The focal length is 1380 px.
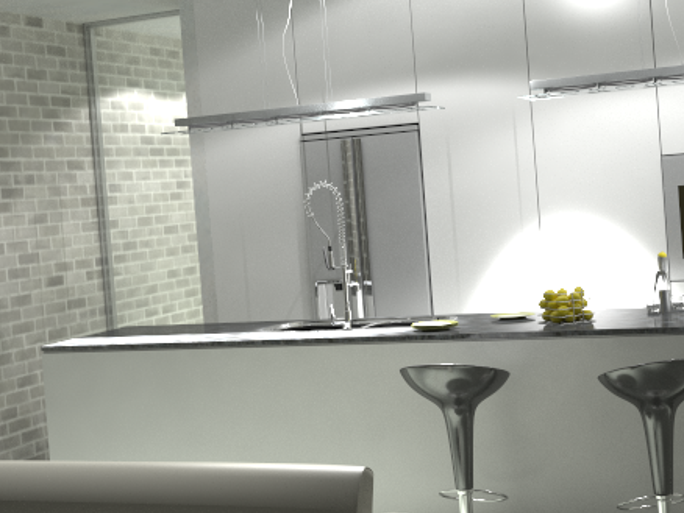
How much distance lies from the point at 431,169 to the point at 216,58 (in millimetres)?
1575

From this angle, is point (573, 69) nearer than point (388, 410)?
No

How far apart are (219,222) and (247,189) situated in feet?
0.95

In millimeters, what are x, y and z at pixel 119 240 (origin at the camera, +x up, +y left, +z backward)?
(111, 1584, -9770)

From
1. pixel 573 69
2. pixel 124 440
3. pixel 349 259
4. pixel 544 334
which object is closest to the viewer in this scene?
pixel 544 334

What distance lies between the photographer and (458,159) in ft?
26.9

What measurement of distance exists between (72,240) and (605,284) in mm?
3684

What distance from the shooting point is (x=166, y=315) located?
381 inches

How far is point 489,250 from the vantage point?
8.17m

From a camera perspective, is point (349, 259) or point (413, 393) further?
point (349, 259)

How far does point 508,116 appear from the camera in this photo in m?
8.08

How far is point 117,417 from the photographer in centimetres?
694

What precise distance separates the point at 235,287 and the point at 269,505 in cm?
404

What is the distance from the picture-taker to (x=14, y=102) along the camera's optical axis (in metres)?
8.90

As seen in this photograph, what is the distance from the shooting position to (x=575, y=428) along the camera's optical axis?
6138mm

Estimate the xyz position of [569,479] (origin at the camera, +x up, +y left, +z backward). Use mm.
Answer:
(-976, -989, -6161)

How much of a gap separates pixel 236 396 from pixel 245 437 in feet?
0.66

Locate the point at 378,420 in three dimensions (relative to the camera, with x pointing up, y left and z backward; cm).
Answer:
(-76, -17, -645)

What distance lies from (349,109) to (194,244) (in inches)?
111

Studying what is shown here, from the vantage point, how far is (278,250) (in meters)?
8.64

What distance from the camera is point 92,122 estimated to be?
385 inches

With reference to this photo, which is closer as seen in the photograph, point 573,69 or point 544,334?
point 544,334

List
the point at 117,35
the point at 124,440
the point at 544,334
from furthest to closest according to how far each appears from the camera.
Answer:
the point at 117,35 > the point at 124,440 > the point at 544,334
